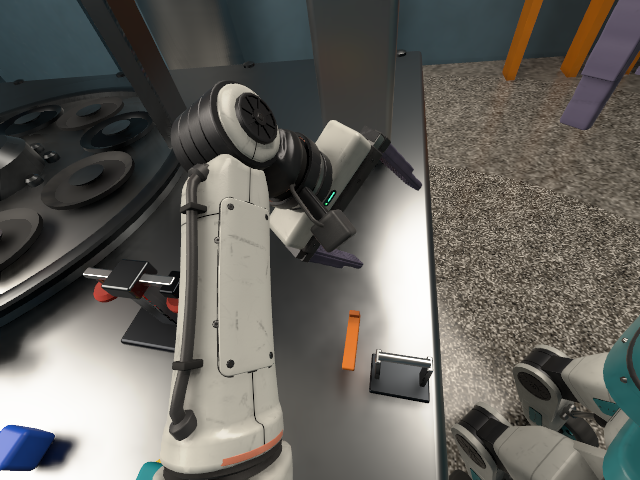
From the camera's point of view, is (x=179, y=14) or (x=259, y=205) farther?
(x=179, y=14)

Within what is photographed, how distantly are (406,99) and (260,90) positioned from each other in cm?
63.4

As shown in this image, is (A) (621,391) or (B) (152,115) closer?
(A) (621,391)

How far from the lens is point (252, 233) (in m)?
0.18

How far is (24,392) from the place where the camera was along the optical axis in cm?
52.8

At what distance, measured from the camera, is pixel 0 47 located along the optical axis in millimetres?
3740

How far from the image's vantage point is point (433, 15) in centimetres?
288.4

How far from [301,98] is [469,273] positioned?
1.19 meters

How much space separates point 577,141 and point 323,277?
8.121 feet

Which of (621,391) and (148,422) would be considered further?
(148,422)

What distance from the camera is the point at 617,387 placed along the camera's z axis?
351mm

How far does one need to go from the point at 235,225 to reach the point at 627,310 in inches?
72.33

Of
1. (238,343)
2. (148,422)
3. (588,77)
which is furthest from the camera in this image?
(148,422)

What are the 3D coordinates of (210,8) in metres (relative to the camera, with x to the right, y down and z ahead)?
(-1.042, -2.203, 2.742)

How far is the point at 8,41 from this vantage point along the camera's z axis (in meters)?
3.65

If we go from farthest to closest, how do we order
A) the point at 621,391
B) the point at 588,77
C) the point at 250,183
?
the point at 621,391 → the point at 588,77 → the point at 250,183

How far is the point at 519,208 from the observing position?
1741 mm

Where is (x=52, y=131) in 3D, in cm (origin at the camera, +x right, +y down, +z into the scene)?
(-110.4, -44.8, 118.9)

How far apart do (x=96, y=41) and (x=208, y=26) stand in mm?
1731

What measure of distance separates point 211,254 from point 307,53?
3883mm

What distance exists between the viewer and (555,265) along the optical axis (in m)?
1.47

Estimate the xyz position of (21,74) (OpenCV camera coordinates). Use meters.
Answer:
(-4.139, -2.295, 3.994)

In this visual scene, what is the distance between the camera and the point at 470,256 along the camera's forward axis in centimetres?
157.1
